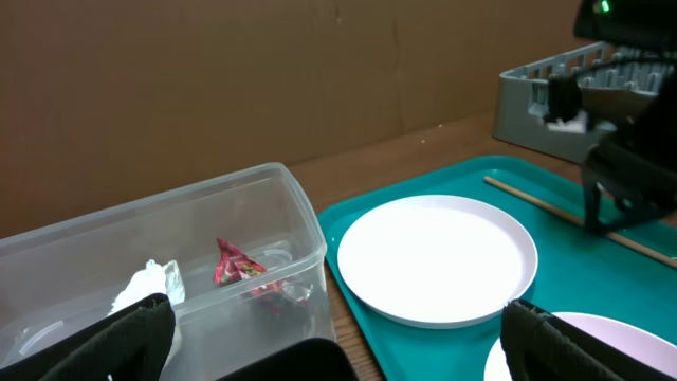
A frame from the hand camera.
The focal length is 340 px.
<question>Of point 276,129 and point 532,324, which is a longer way from the camera? Reply in plain English.</question>
<answer>Probably point 276,129.</answer>
<question>Point 29,28 is how far from the camera, in inches? Reply in plain English.</question>
<answer>Around 17.4 inches.</answer>
<question>Work out how far point 279,327 is from the camera's viewpoint. I need it in inches. Reply in plain English.</question>
<answer>Point 279,327 sits about 9.4 inches away.</answer>
<question>What's the distance to point 128,272 from the camera position, in inches? Reply in plain English.</question>
<answer>Around 14.5 inches.</answer>
<question>Need depth of point 568,148 from the camera. I need it in inches. Reply in plain English.</question>
<answer>Depth: 19.1 inches.</answer>
<question>Distance of point 650,82 from the lens, in inches? Reply in plain English.</question>
<answer>It's 22.5 inches away.</answer>
<question>What distance is there between point 279,327 and point 128,272, in inches? Reply in plain English.</question>
<answer>The distance is about 8.9 inches.</answer>
